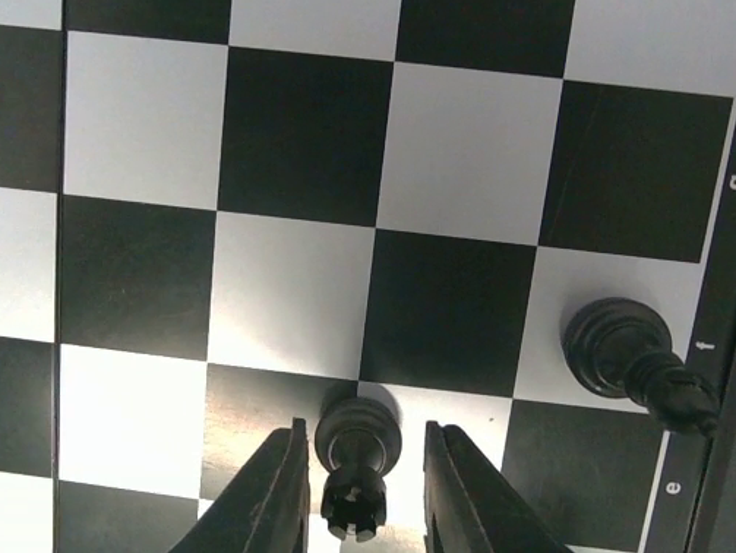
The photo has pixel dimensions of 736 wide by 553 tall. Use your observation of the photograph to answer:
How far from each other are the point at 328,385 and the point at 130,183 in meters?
0.06

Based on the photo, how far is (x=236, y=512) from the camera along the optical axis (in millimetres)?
66

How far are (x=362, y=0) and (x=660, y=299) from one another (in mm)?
81

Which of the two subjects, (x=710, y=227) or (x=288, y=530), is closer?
(x=288, y=530)

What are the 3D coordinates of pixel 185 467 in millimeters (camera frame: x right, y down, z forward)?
(-39, 41, 123)

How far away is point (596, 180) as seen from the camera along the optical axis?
4.29 inches

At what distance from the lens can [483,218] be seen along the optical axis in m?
0.11

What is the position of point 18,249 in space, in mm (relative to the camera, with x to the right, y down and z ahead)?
(-72, -6, 114)

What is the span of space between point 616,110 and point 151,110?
0.289 ft

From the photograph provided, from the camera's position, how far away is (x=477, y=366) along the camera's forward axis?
4.59 inches

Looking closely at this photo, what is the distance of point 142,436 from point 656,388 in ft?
0.33

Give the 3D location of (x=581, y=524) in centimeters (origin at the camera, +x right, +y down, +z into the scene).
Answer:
(4.5, 5.2, 12.3)

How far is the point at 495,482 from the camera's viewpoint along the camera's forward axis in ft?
0.24

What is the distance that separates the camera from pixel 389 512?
0.12 m

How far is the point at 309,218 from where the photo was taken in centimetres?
11.2

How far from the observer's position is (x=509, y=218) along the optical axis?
0.11 meters

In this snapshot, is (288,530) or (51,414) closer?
(288,530)

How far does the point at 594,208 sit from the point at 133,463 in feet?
0.36

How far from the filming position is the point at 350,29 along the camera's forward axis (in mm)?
105

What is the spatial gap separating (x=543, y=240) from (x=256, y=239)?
5.6cm

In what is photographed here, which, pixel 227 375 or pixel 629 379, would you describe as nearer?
pixel 629 379
